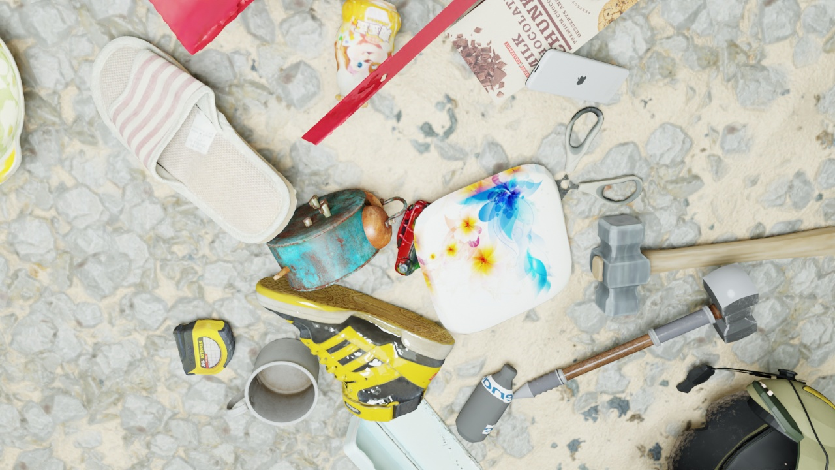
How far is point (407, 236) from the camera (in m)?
0.682
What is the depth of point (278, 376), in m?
0.686
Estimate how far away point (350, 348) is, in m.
0.661
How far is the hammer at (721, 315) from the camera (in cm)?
75.6
